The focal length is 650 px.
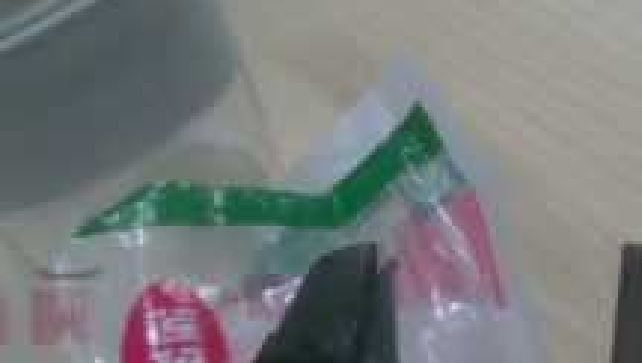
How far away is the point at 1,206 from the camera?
147 mm

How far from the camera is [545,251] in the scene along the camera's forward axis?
188 mm

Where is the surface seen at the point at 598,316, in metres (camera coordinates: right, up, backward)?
(0.079, -0.038, -0.171)

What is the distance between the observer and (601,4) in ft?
0.832

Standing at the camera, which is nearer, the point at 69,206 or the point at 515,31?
the point at 69,206

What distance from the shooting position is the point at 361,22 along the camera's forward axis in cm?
27.6

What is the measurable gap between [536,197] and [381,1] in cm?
12.2

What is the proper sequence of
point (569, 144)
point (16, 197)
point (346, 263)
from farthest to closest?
point (569, 144)
point (16, 197)
point (346, 263)

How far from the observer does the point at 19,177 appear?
141mm

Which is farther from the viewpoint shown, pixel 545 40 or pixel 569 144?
pixel 545 40

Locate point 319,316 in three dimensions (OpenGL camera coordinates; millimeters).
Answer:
(0, -17, -80)

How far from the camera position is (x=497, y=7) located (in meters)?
0.265

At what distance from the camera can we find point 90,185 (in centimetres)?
14.9

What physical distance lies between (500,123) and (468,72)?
0.097 feet

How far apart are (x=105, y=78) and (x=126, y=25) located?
0.44 inches

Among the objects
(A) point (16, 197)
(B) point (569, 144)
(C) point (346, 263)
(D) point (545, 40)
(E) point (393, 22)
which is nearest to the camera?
(C) point (346, 263)

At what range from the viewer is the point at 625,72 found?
0.747 feet

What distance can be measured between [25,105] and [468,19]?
0.597 feet

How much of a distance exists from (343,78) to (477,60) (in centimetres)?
5.2

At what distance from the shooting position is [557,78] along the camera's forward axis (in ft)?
0.763

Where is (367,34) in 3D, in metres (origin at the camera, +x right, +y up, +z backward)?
(0.020, 0.059, -0.271)

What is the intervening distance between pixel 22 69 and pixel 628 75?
19.3cm
